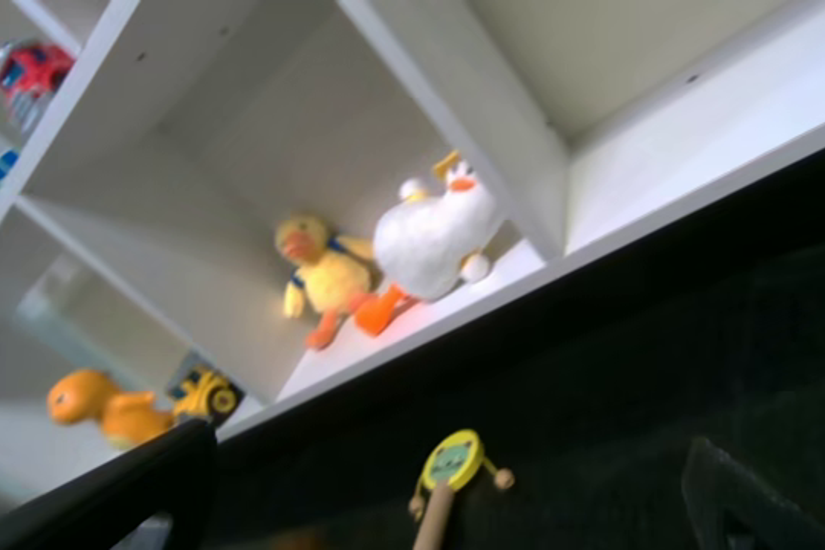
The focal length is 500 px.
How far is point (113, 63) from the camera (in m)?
0.322
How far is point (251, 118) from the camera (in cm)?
47.1
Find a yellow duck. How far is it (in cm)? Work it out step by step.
Pixel: (330, 277)
Endpoints: (323, 225), (323, 346)
Apparent size = 346 - 225 = 121 px
Real size ≈ 12.1 cm
Distance = focal length * real size / apparent size = 500 * 12.1 / 121 = 50.0 cm
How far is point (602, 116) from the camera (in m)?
0.453
